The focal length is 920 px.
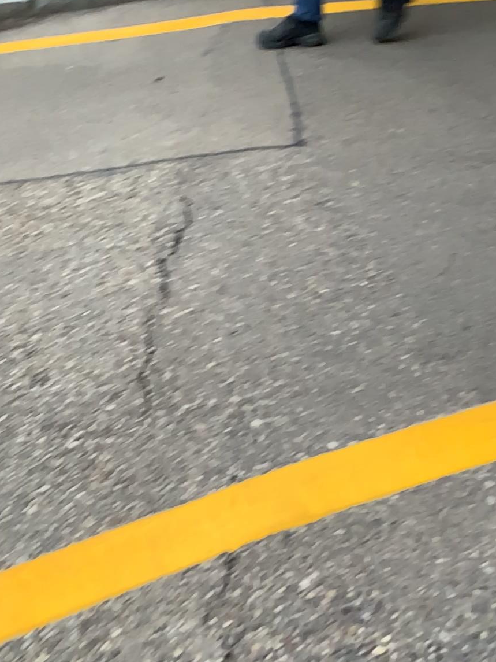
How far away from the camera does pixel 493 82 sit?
3.51 m

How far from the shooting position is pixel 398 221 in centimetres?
264

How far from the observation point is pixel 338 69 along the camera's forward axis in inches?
147

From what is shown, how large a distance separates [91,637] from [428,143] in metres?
2.09

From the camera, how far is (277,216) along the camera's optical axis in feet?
8.90

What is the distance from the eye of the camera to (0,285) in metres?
2.56

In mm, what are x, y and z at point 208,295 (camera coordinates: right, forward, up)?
(-105, 2395, 95)

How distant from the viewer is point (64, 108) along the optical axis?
147 inches

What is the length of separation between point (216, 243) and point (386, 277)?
51 cm

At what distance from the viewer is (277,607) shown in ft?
5.17

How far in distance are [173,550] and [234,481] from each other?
21 centimetres

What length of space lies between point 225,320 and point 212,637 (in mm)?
925

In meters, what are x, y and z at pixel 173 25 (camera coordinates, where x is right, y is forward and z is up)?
(-0.37, 4.53, 1.52)

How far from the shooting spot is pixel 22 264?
2.64 meters

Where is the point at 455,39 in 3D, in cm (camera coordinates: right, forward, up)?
(90, 397, 126)

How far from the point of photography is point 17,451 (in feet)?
6.51

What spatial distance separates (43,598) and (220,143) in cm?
196

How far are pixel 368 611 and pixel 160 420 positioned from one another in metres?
0.67
